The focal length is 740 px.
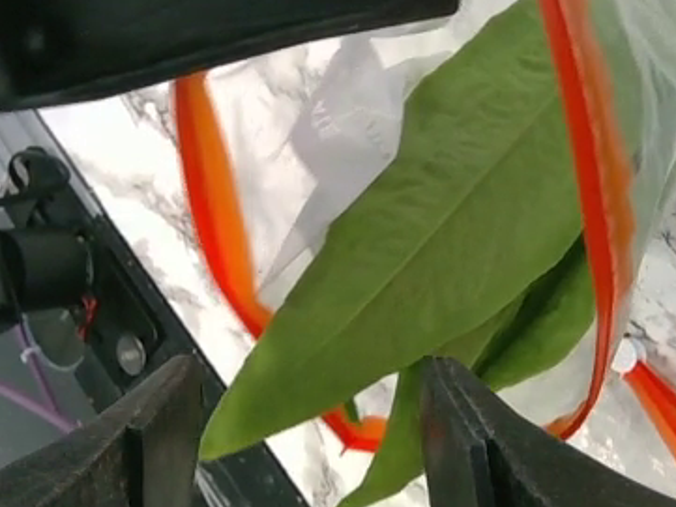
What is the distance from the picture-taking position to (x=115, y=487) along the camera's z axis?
3.43 inches

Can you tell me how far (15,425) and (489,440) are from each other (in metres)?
0.643

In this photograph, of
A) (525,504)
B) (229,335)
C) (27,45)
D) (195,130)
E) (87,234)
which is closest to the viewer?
(525,504)

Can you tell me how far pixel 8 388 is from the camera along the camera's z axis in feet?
2.122

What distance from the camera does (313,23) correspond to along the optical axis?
0.131m

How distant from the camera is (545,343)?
0.639ft

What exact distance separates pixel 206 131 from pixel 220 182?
11mm

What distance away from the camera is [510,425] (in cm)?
10.1

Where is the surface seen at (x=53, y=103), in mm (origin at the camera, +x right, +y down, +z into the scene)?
(-47, -24, 121)

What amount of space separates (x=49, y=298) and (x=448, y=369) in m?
0.456

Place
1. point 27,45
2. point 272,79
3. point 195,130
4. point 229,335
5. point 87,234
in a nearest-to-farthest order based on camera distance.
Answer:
point 27,45, point 195,130, point 272,79, point 229,335, point 87,234

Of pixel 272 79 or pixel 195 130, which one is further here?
pixel 272 79

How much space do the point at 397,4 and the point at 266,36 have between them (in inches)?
0.94

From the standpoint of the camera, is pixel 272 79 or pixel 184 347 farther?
pixel 184 347

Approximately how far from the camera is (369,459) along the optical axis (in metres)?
0.430

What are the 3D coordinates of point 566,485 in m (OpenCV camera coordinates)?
(0.025, 0.025, 0.079)

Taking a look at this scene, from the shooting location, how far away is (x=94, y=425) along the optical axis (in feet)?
0.341

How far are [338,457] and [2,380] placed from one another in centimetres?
36.2

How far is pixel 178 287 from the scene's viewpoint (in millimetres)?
511

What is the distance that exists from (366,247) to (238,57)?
0.052 m

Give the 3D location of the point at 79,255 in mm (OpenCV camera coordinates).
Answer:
(-188, 2, 538)

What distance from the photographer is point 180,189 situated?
1.641 feet

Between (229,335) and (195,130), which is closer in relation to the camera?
(195,130)
